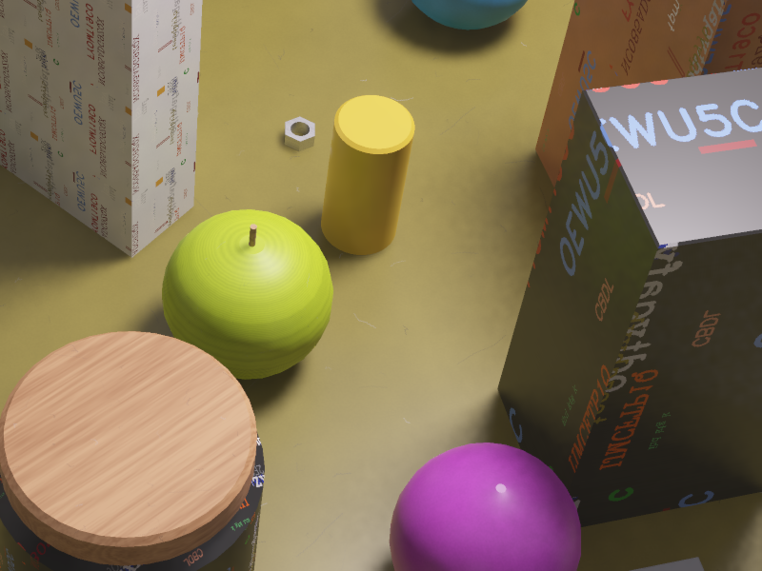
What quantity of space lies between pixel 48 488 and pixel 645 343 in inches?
7.62

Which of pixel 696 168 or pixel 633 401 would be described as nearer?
pixel 696 168

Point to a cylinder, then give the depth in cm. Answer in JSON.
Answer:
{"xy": [367, 173], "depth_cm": 68.5}

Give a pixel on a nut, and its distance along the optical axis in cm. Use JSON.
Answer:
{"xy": [300, 127], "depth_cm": 76.3}

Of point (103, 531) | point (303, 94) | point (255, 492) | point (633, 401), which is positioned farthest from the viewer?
point (303, 94)

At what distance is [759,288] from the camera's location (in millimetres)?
556

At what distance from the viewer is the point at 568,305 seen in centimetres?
60.2

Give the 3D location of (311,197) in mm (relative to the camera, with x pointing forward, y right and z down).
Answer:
(743, -29, -37)

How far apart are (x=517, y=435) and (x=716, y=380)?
0.104 m

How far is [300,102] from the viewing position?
0.777m

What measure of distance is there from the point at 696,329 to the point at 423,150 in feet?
0.755

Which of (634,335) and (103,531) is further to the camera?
(634,335)

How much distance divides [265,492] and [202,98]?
0.668 feet

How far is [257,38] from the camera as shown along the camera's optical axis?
0.799 meters

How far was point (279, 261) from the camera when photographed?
0.644m

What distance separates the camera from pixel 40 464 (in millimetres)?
519

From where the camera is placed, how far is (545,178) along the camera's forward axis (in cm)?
76.5

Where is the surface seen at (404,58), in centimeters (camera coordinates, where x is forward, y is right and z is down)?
(80.2, 1.1, -10.4)

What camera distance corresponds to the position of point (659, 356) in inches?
22.53
